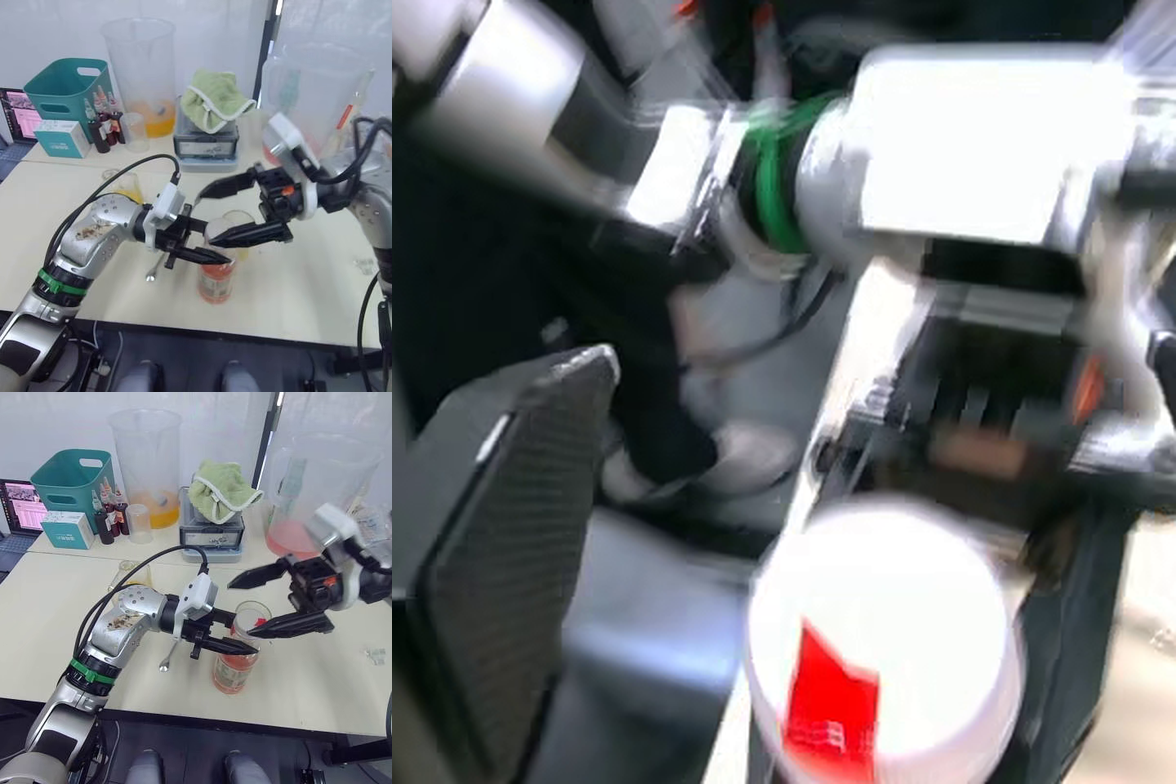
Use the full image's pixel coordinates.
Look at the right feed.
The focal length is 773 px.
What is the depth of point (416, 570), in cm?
5.9
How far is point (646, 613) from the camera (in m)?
0.502
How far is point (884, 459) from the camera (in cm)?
15.6
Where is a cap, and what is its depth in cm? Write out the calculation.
Position in the image: (884, 659)
Edge pixels: (747, 639), (1021, 639)
Size in the image = 1021 - 747 = 274 px
Real size: about 3.9 cm
Distance from the camera = focal length * real size / size in the image = 773 * 3.9 / 274 = 11.0 cm
